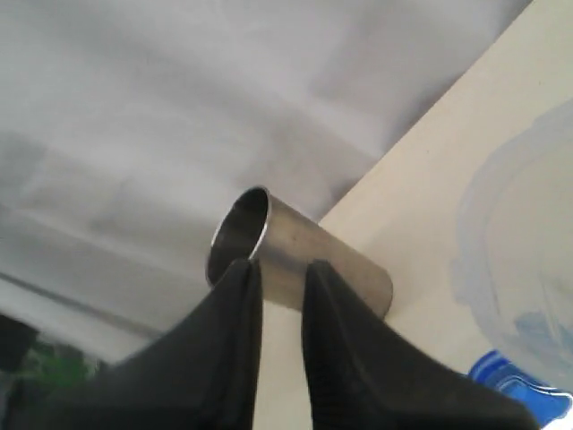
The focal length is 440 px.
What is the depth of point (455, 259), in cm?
35.7
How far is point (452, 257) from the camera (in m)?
0.360
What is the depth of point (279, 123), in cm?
46.7
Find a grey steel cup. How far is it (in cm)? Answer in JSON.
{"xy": [249, 232], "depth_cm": 39.9}
